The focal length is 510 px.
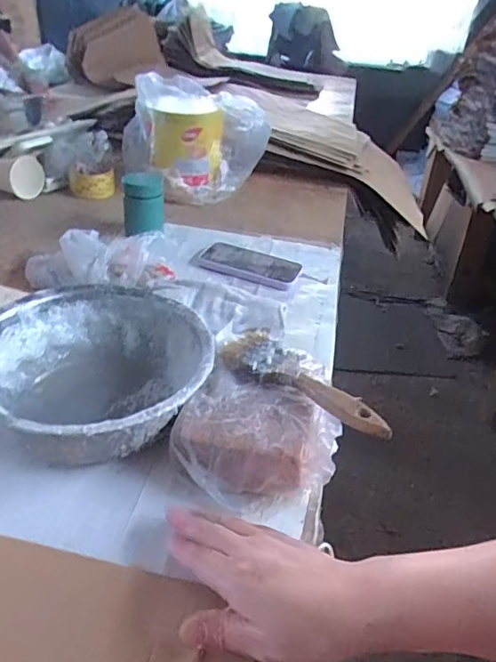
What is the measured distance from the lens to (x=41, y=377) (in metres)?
0.532

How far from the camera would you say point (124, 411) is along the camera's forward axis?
0.490m

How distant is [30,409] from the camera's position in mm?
500

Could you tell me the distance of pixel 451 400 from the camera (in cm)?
150.4

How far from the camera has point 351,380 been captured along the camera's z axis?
1.649 m

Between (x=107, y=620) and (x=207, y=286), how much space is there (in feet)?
1.335

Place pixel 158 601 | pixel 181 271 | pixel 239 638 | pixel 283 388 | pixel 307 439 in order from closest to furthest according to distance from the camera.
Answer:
pixel 239 638
pixel 158 601
pixel 307 439
pixel 283 388
pixel 181 271

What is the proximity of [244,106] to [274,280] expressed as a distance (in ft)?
1.488

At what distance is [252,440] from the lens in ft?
1.339

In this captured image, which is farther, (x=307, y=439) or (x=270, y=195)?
(x=270, y=195)

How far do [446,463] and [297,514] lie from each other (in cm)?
115.3

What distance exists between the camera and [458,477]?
139.9cm

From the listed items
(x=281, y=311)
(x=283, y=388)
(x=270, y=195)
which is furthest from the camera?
(x=270, y=195)

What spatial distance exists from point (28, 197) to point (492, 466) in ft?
4.268

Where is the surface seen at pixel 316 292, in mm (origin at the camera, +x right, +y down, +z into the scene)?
(99, -56, 744)

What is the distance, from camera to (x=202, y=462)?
42.0 cm

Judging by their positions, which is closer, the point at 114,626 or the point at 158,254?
the point at 114,626

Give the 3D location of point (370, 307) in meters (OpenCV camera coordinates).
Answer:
(0.497, -0.096, 2.074)

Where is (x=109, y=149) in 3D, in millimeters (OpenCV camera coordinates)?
(-282, -371, 1040)

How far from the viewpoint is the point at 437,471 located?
4.659 feet

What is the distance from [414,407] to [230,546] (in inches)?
51.02

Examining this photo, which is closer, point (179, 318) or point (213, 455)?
point (213, 455)
